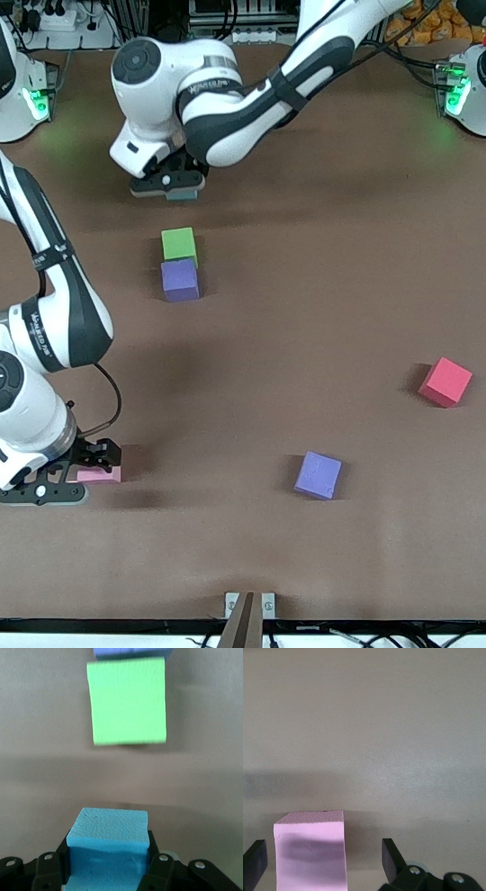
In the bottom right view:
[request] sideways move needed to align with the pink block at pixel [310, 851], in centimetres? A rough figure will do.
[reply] left 1 cm
